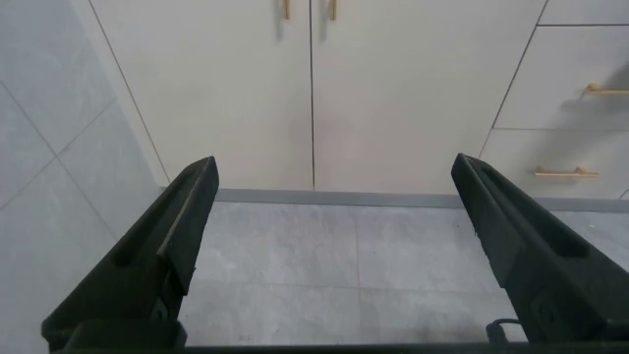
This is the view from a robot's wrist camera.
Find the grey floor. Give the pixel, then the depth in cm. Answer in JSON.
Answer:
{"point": [324, 257], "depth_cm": 90.2}
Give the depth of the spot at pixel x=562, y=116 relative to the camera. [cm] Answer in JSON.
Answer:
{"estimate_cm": 71.3}
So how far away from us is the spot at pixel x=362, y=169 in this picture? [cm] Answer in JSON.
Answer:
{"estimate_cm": 86.2}
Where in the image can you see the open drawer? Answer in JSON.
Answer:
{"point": null}
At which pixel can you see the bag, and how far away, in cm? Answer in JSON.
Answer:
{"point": null, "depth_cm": null}
